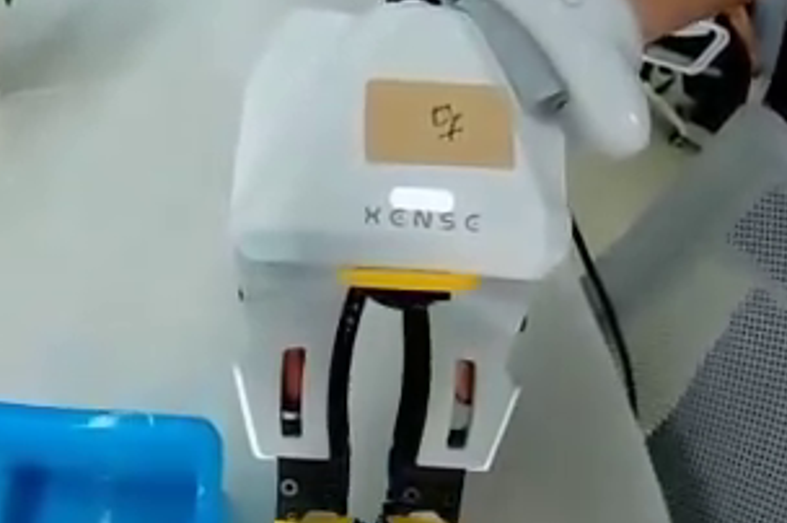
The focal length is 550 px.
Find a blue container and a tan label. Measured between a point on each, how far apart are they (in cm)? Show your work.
Blue container: pixel (37, 488), depth ~ 20.7 cm
Tan label: pixel (418, 125), depth ~ 8.9 cm
Difference in the image plane ~ 20.4 cm
Depth difference = 20.7 - 8.9 = 11.8 cm
Straight-line distance = sqrt(difference in the image plane**2 + depth difference**2) = sqrt(20.4**2 + 11.8**2) = 23.6 cm
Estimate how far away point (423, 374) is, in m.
0.156
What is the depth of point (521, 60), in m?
0.093
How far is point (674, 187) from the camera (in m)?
0.293
